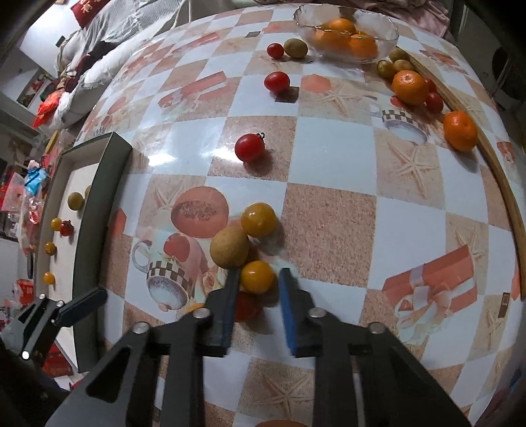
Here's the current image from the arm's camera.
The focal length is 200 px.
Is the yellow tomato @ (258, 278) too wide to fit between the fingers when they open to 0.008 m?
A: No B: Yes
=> B
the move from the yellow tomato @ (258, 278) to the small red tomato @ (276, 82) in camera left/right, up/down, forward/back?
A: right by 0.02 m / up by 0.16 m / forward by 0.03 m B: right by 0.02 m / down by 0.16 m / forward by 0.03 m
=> A
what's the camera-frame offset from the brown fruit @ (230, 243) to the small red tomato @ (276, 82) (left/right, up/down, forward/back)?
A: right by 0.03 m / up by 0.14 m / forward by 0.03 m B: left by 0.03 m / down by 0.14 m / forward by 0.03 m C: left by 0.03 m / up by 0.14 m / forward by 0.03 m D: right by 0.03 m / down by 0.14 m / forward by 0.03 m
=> A
